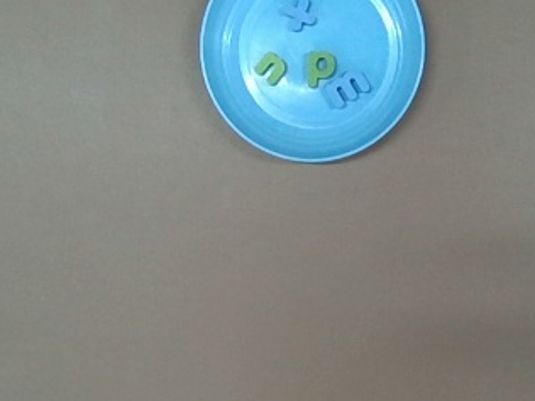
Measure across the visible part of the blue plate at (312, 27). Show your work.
Actual size ~ 19.8 cm
Edges: (200, 47), (424, 47)
Size in pixels = 424 - 200 = 224 px
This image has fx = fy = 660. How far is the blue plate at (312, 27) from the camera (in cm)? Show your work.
Distance = focal length * actual size / size in pixels = 660 * 19.8 / 224 = 58.3 cm
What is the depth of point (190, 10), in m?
0.599
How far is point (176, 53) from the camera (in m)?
0.604
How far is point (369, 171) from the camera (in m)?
0.617
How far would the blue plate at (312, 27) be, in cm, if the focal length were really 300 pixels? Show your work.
Distance = focal length * actual size / size in pixels = 300 * 19.8 / 224 = 26.5 cm
